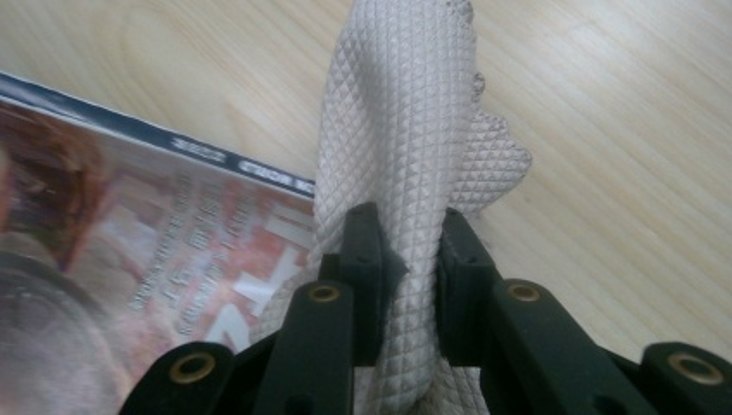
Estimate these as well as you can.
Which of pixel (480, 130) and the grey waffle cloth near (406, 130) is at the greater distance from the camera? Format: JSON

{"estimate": "pixel (480, 130)"}

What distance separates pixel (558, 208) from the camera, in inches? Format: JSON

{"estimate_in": 6.0}

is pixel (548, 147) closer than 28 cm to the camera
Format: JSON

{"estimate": true}

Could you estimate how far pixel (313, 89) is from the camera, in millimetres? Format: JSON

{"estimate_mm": 161}

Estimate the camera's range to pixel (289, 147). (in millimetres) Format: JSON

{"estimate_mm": 151}

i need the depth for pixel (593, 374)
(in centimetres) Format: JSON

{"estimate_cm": 4.9}

